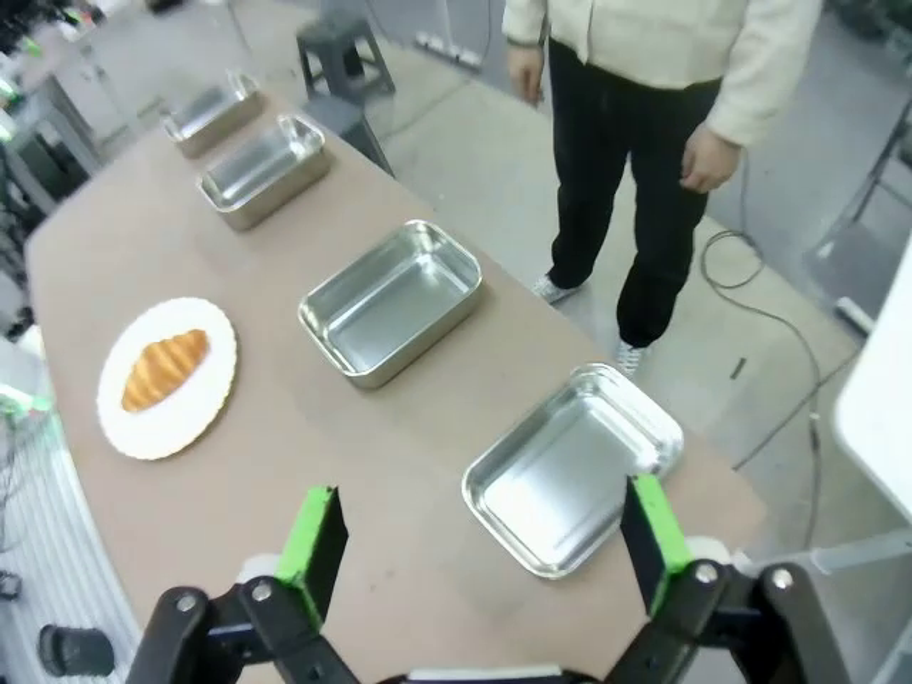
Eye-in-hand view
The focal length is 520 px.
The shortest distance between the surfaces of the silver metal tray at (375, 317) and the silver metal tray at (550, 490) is 125 mm.
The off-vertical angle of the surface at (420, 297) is 89 deg.
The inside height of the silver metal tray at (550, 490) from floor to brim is 51 mm.
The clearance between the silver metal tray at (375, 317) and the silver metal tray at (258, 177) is 194 mm.
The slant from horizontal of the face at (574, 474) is 1 deg.
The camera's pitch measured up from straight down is 29 deg.
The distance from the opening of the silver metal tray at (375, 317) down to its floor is 53 mm.
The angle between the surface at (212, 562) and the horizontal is 0 deg.
